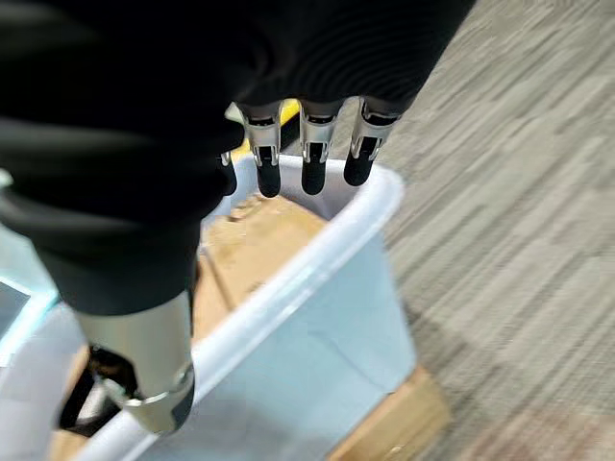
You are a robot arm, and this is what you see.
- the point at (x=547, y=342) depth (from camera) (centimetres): 56
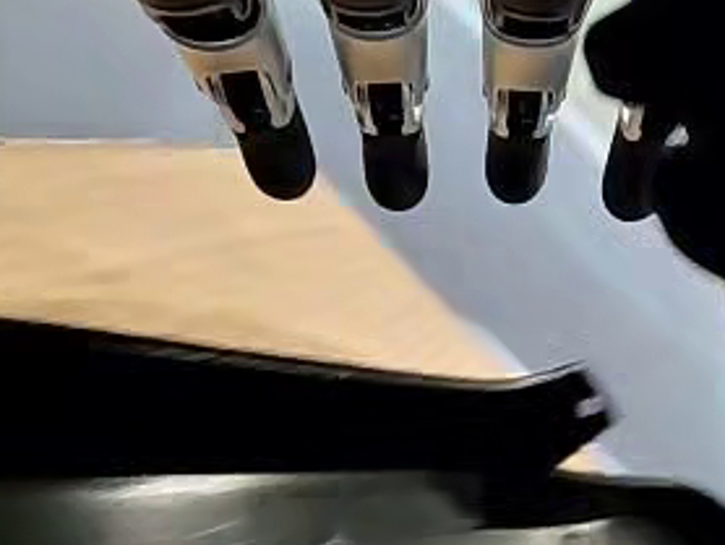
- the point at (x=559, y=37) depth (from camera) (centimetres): 15
